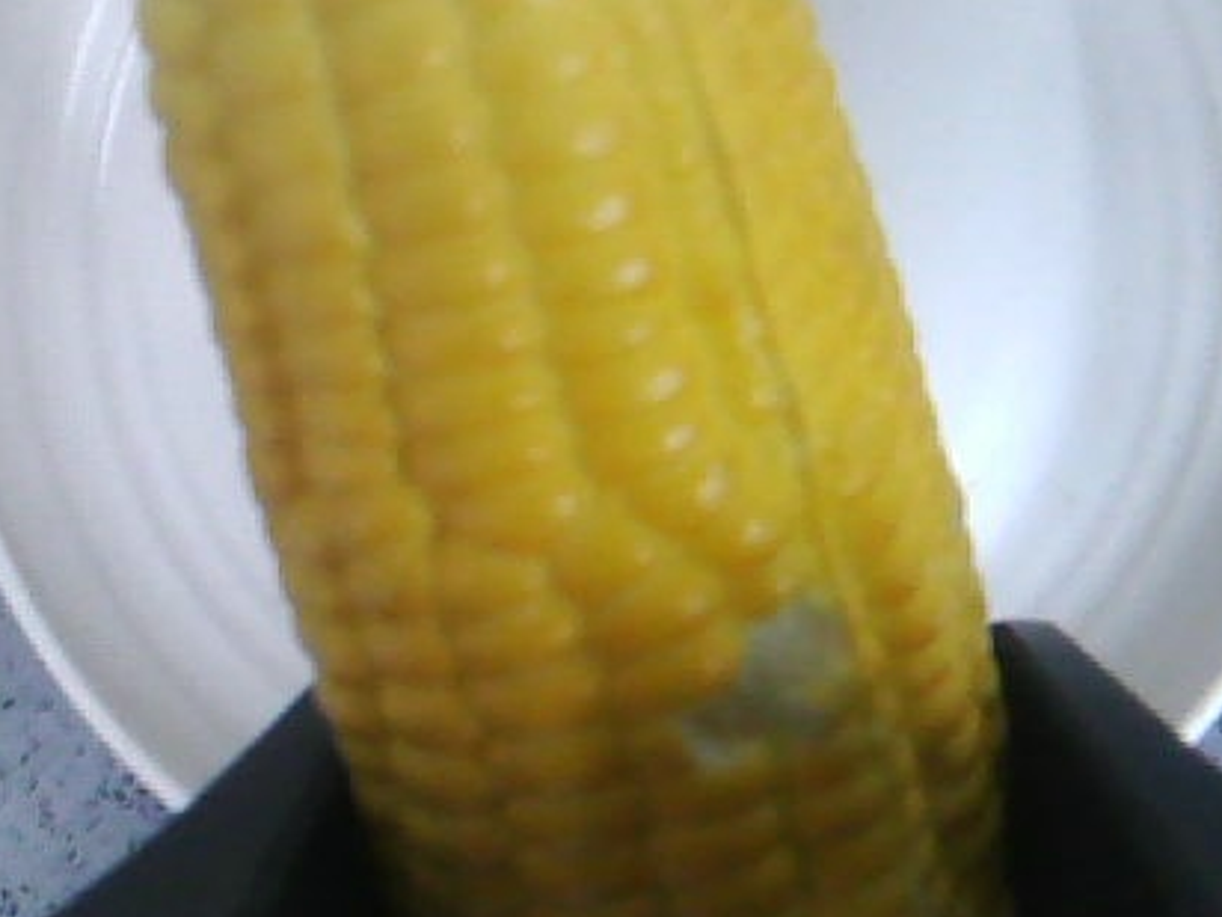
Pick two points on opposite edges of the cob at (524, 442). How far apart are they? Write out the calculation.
Physical size ≈ 4.3 cm
Edge pixels: (268, 517), (909, 332)
Apparent size = √((909 - 268)² + (517 - 332)²) = 667 px
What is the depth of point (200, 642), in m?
0.217
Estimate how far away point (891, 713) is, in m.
0.091
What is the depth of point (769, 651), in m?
0.086
